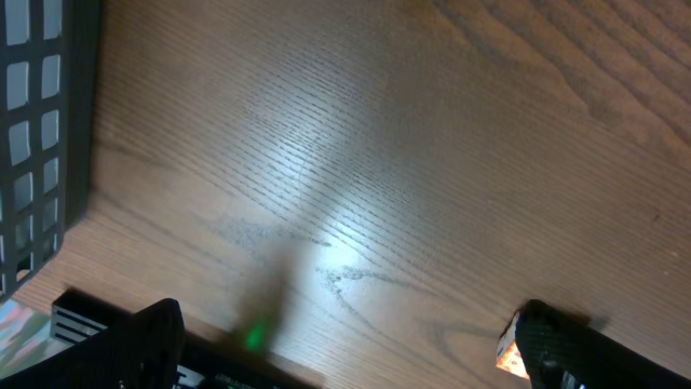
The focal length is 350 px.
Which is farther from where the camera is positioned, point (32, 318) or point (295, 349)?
point (32, 318)

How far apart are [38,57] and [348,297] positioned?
0.278 m

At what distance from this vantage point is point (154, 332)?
0.281 ft

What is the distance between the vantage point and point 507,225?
0.272 metres

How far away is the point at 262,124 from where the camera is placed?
26.1 centimetres

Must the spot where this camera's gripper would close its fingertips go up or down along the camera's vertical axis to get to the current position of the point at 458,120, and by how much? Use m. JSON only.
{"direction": "up", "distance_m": 0.085}

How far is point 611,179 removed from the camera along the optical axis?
244 mm

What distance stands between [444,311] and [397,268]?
0.064 m

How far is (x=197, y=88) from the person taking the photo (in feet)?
0.837

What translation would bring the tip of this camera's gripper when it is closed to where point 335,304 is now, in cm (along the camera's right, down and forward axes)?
(-1.1, 7.0, 24.0)

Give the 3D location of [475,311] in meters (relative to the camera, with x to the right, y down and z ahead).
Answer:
(0.115, 0.105, 0.316)

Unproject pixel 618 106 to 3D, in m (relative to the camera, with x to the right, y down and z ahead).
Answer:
(0.173, -0.057, 0.222)

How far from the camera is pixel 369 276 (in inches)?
12.33

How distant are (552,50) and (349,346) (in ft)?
1.021

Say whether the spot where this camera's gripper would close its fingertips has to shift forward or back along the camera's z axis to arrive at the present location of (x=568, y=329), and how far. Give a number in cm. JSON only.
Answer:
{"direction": "back", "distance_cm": 2.0}

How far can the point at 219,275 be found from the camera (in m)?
0.338

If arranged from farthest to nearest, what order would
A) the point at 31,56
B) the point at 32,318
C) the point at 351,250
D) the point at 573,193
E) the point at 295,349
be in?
1. the point at 32,318
2. the point at 295,349
3. the point at 351,250
4. the point at 573,193
5. the point at 31,56

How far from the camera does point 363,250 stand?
301 millimetres

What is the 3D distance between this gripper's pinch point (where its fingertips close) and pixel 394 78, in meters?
0.180

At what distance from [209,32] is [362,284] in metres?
0.234

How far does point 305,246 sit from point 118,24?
0.706ft

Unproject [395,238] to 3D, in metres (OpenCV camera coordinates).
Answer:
(0.039, 0.036, 0.291)

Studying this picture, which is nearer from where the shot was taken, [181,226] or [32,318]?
[181,226]

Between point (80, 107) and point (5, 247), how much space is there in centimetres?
10.7

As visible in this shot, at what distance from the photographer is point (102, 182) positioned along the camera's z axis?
0.306 m

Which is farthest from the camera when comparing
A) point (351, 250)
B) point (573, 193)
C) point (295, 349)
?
point (295, 349)
